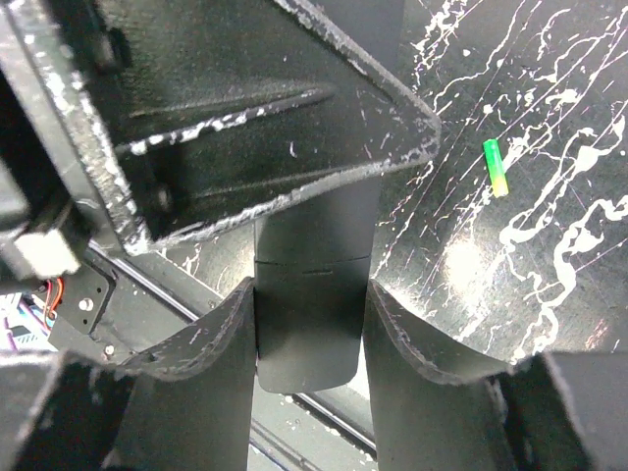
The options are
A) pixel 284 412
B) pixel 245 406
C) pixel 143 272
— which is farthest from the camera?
pixel 143 272

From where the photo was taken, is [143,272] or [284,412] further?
[143,272]

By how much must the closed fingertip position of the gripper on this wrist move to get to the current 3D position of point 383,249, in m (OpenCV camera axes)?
(0.057, -0.011, 0.178)

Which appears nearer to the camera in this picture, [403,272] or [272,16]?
[272,16]

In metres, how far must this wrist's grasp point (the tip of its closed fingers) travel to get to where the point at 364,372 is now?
0.213

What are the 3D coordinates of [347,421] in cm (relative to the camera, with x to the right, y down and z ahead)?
(2.7, 16.4, 34.5)

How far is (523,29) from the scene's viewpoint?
292 mm

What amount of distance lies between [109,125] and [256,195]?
34 mm

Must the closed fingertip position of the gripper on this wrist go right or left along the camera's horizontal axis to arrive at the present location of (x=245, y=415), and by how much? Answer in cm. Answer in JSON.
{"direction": "left", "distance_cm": 2.0}

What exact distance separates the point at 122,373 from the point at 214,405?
0.139 ft

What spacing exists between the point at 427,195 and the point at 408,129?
22.5cm

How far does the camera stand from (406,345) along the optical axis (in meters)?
0.085

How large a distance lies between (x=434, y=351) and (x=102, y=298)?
1.352 feet

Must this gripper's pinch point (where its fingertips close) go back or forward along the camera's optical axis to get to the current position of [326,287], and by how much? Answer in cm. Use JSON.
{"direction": "back", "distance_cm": 2.3}

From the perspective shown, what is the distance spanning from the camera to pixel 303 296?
0.415 ft

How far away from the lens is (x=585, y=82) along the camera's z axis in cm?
28.1

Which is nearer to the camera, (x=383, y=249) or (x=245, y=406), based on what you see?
(x=245, y=406)

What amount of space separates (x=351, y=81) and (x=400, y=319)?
0.199 feet

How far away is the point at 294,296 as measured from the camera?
0.413 ft

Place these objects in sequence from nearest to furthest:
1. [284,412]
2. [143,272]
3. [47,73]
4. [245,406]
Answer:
[47,73] → [245,406] → [284,412] → [143,272]

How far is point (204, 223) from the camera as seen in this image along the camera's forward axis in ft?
0.285

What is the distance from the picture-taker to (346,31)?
93 millimetres

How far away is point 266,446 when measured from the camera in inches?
14.22

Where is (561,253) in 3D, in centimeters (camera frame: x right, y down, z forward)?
(18.5, 1.1, 28.9)

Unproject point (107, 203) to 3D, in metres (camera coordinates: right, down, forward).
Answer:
(-0.041, -0.007, 0.074)

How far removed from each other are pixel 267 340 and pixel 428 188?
225mm

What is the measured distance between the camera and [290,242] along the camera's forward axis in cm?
11.9
